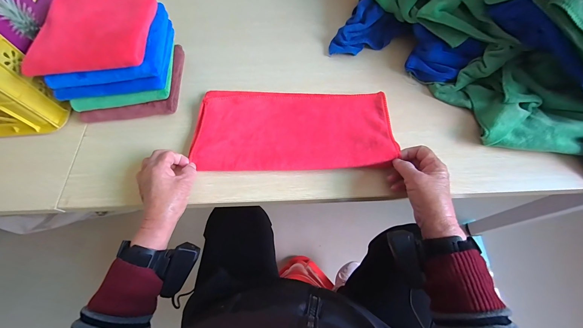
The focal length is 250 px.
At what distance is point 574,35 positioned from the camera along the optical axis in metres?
0.36

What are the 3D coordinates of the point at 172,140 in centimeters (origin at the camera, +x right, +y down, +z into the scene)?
(-21.6, -4.3, 45.4)

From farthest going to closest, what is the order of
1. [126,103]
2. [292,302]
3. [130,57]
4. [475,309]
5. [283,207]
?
1. [283,207]
2. [126,103]
3. [130,57]
4. [292,302]
5. [475,309]

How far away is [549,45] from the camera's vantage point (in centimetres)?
39.0

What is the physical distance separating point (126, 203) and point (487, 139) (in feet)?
1.97

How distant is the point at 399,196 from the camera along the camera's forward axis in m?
0.39

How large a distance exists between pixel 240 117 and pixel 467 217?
1.14m

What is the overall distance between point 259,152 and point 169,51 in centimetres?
25.8

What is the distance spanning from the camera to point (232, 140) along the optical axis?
43.0cm

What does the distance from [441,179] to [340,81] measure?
0.28m

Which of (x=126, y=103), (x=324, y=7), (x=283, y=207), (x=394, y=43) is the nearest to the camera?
(x=126, y=103)

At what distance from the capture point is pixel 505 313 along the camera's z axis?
25.8cm

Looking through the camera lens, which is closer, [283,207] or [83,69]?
[83,69]

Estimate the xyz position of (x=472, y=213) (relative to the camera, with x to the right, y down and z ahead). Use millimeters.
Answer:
(787, 215, 1088)

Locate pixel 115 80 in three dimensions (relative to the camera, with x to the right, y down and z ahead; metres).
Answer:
(-0.282, -0.133, 0.402)

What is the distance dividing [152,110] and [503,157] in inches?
24.33

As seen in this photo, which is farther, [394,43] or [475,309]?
[394,43]

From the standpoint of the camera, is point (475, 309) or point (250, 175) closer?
point (475, 309)

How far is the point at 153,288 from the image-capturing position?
32.9cm

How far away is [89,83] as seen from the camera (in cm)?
40.1

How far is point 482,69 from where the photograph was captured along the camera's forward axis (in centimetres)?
44.2

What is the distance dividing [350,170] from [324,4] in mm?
446

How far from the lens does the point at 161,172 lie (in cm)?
35.1
